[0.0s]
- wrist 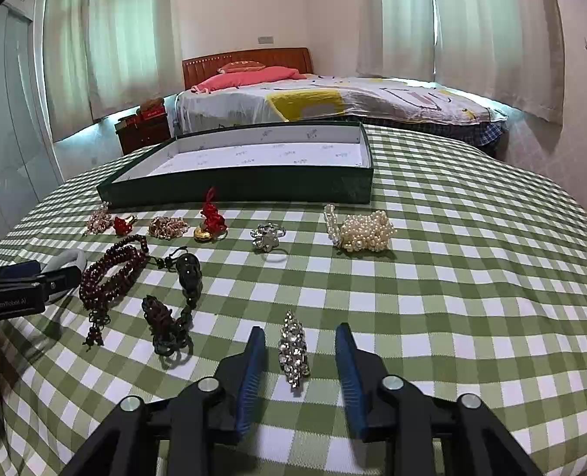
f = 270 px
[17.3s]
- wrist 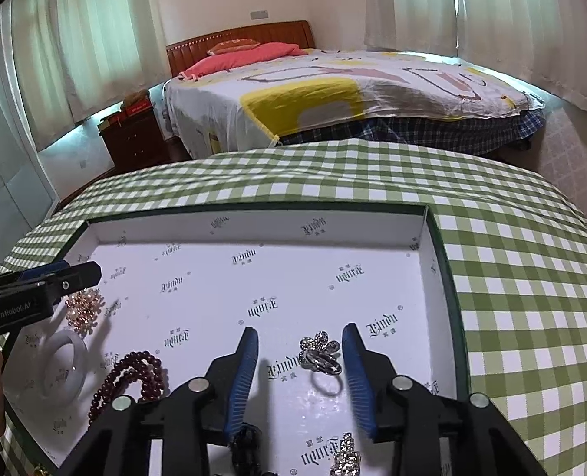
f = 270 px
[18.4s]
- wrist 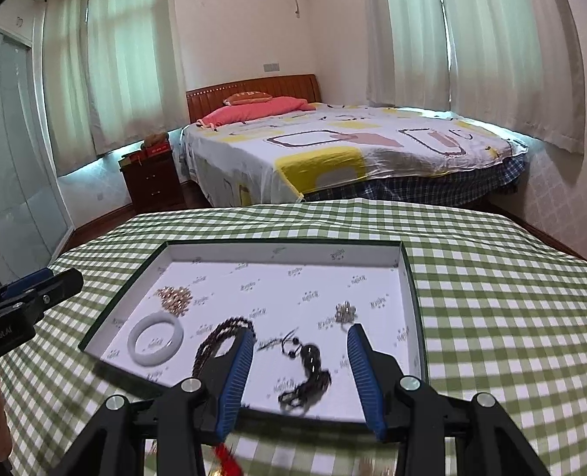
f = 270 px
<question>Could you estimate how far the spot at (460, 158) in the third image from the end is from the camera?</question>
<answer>The distance from the camera to the spot at (460, 158) in the third image from the end comes out to 14.2 in.</answer>
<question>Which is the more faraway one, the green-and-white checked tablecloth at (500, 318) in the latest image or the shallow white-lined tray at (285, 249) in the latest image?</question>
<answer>Of the green-and-white checked tablecloth at (500, 318) in the latest image and the shallow white-lined tray at (285, 249) in the latest image, the one with the larger depth is the shallow white-lined tray.</answer>
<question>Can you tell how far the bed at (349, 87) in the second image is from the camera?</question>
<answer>The camera sees the bed at (349, 87) in the second image at a depth of 16.4 in.</answer>
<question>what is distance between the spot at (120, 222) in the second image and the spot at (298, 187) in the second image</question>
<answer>The segment joining the spot at (120, 222) in the second image and the spot at (298, 187) in the second image has a length of 7.0 in.</answer>
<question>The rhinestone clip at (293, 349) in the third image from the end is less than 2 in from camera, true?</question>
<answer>no</answer>
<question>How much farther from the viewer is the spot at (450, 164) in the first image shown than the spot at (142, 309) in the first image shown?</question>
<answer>The range offset of the spot at (450, 164) in the first image shown beyond the spot at (142, 309) in the first image shown is 7.7 in.</answer>
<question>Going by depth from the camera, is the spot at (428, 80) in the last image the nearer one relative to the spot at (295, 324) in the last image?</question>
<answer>no</answer>
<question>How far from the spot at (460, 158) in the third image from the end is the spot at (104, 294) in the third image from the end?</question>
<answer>The distance separating the spot at (104, 294) in the third image from the end and the spot at (460, 158) in the third image from the end is roughly 19.2 in.</answer>
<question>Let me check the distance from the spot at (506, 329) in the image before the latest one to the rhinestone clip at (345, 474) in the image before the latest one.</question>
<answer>The vector from the spot at (506, 329) in the image before the latest one to the rhinestone clip at (345, 474) in the image before the latest one has a length of 5.0 in.</answer>
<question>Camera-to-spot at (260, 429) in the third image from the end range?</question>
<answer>The depth of the spot at (260, 429) in the third image from the end is 3.5 in.</answer>
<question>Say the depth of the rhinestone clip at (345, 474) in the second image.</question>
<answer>The distance between the lens and the rhinestone clip at (345, 474) in the second image is 3.0 in.</answer>
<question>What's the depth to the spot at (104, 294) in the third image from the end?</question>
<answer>Relative to the camera, the spot at (104, 294) in the third image from the end sits at a depth of 6.0 in.</answer>
